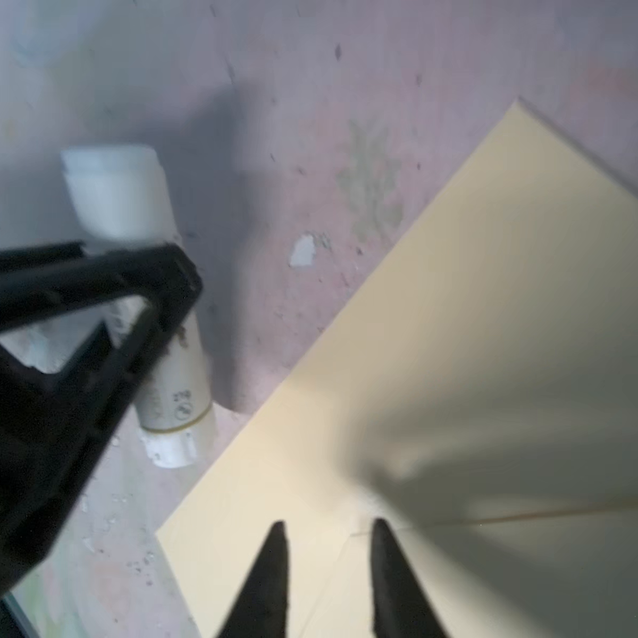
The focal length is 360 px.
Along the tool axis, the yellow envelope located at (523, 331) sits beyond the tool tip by 1.7 cm.
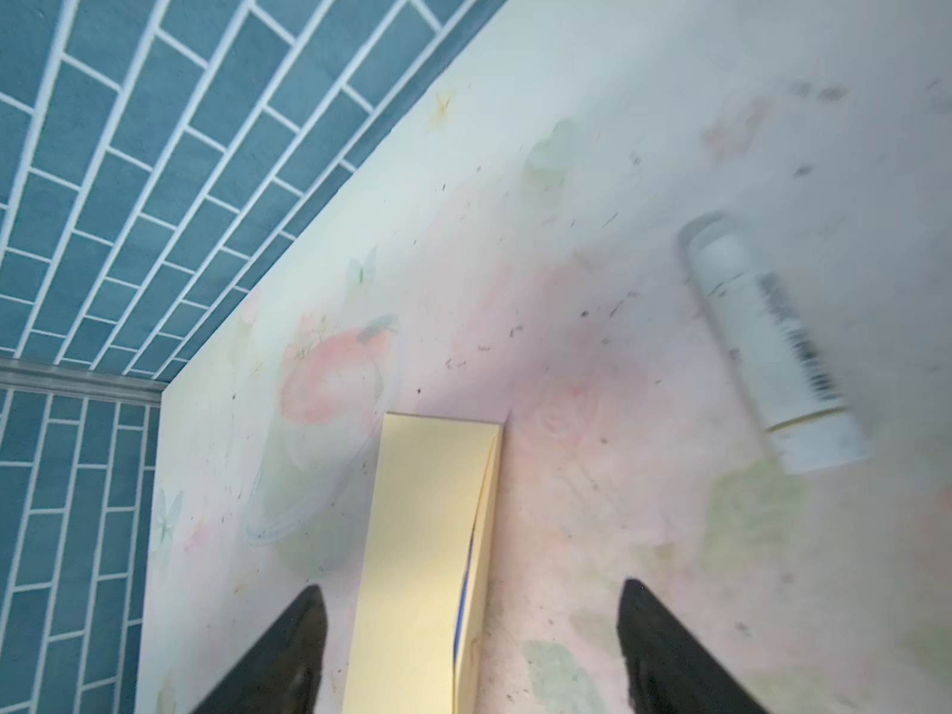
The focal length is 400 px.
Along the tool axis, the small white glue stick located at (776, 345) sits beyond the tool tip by 7.5 cm.
